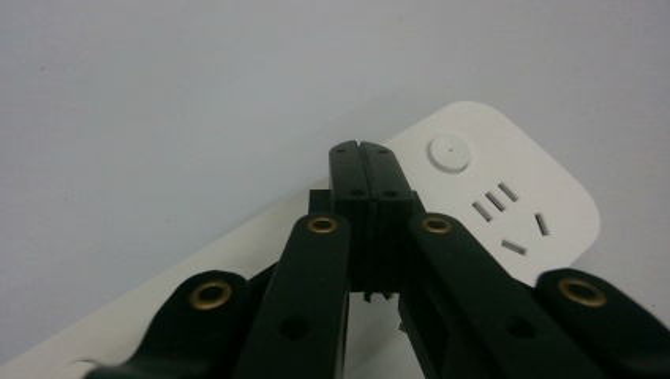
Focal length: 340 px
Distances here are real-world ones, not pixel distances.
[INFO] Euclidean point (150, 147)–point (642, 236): 0.220 m.
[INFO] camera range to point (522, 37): 0.204 m.
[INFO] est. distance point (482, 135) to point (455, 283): 0.085 m.
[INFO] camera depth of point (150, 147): 0.154 m.
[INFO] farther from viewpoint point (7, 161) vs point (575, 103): Point (575, 103).
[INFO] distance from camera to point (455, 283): 0.061 m.
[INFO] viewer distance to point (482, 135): 0.129 m.
